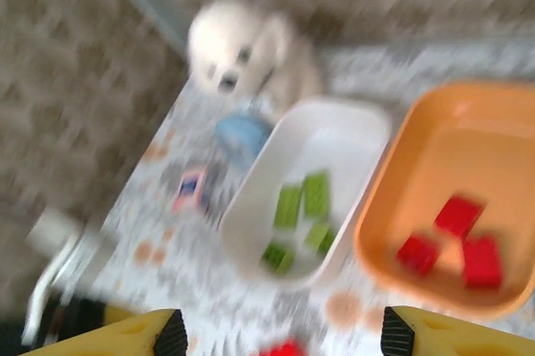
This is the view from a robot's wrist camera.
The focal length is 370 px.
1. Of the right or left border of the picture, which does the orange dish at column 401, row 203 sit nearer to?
Right
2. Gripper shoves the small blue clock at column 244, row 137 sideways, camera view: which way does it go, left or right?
Left
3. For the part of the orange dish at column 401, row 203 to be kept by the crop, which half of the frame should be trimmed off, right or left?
Left
